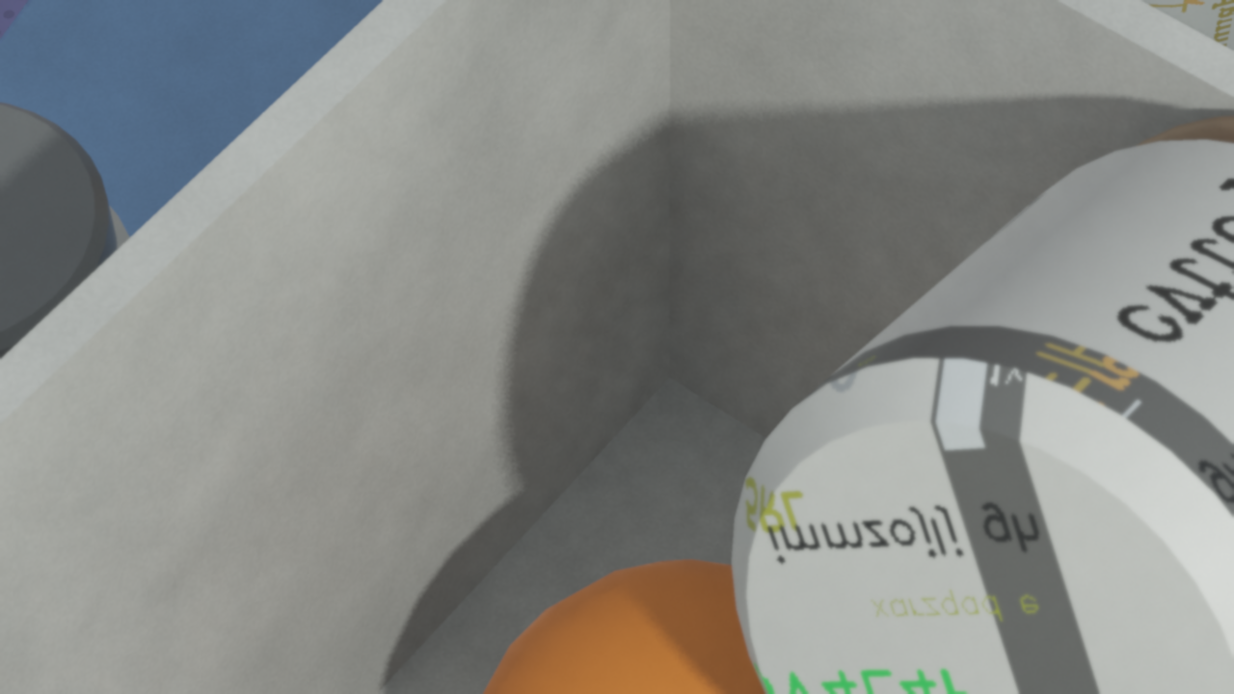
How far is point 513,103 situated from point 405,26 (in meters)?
0.044

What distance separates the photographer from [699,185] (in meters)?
0.609

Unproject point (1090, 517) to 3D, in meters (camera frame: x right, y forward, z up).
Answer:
(0.059, 0.413, -0.021)

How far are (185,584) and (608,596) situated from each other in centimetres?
7.0

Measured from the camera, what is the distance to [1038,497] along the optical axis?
1.365ft

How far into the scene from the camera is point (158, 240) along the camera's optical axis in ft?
1.575

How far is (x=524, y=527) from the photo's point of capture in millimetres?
645

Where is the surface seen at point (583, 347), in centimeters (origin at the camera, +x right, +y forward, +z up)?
(-0.6, 62.2, 0.0)

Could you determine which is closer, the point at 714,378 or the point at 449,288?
the point at 449,288

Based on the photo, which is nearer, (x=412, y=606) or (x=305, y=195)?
(x=305, y=195)

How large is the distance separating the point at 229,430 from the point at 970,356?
145 mm

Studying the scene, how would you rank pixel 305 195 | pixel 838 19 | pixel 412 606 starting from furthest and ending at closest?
pixel 412 606 → pixel 838 19 → pixel 305 195

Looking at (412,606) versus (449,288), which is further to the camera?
(412,606)

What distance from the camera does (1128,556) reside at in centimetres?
41.2

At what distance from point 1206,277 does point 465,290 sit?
0.538 ft

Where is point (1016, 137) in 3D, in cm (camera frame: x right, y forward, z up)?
(6.4, 53.5, 3.4)

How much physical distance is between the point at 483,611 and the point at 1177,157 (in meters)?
0.212

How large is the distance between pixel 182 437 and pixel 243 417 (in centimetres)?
1.6

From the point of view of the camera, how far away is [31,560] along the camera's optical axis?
0.490 metres

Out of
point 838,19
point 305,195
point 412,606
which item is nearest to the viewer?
point 305,195

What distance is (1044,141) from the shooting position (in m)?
0.531

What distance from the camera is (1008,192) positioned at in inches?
21.53

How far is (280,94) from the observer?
2.350 ft
